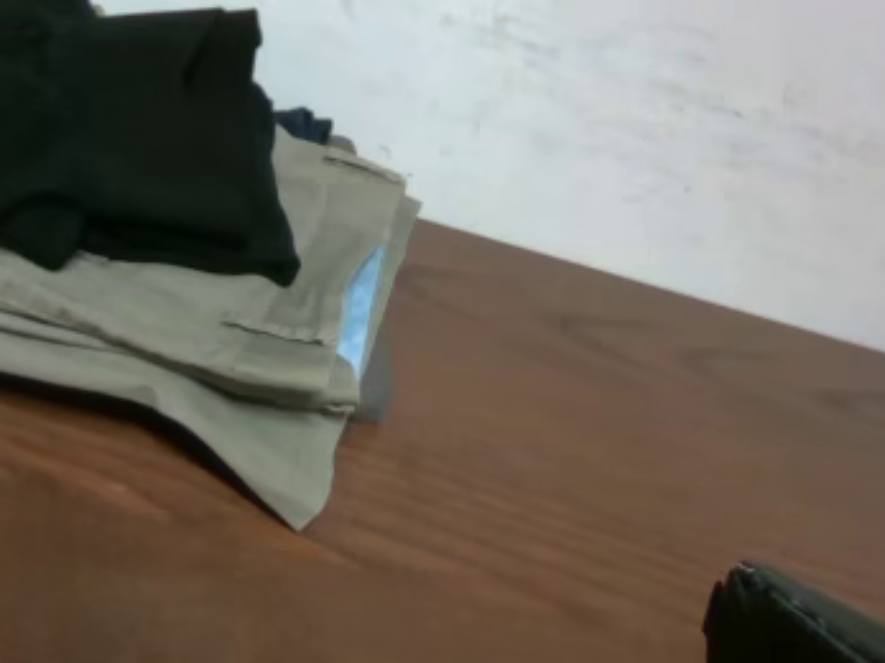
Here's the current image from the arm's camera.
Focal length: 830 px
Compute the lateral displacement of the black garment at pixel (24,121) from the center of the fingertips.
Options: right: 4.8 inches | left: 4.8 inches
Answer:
left: 4.8 inches
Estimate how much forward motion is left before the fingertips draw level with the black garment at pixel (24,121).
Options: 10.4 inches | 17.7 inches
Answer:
10.4 inches
